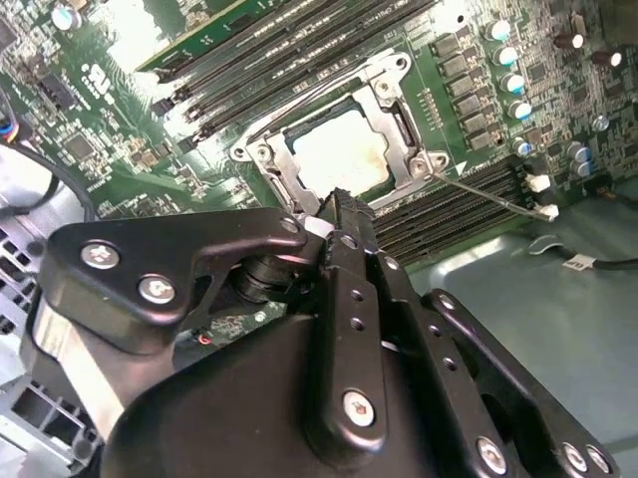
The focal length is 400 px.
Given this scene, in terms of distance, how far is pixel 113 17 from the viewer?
0.180m

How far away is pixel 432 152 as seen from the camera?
0.212m

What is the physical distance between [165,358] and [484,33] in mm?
195

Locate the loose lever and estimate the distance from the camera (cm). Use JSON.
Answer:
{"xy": [492, 197], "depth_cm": 22.4}

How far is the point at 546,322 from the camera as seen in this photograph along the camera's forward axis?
0.606 feet

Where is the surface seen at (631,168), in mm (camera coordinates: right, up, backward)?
(176, 38, -219)

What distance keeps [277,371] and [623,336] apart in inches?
6.46

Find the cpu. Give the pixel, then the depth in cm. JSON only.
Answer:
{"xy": [345, 154], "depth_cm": 20.6}

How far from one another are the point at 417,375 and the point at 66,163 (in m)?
0.219

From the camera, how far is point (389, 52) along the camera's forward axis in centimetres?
18.8

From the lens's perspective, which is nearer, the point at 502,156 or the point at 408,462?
the point at 408,462

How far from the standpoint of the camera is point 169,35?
7.25 inches

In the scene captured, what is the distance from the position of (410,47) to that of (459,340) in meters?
0.143

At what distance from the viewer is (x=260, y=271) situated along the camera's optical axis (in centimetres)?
10.6

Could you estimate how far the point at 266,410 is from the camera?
0.063 metres

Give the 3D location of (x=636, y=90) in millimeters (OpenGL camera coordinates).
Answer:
(161, 74, -198)

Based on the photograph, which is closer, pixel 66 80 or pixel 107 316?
pixel 107 316

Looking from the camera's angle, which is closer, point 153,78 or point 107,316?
point 107,316

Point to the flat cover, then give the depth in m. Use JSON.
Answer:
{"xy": [282, 176], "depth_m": 0.213}

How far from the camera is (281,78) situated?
0.193 metres
